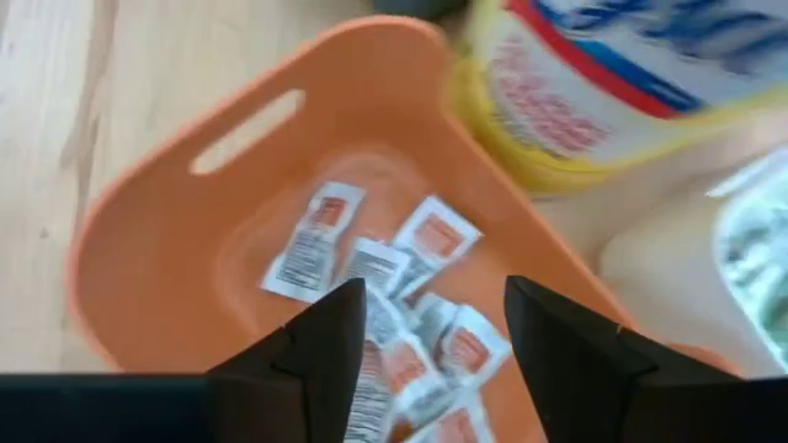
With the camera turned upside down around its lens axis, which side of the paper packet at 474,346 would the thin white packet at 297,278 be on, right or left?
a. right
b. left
a. right
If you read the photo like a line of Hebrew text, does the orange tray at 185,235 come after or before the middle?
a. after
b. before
a. after
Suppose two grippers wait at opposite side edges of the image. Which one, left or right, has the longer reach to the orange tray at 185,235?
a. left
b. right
b. right
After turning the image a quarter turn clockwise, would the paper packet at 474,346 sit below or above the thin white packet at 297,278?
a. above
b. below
b. below
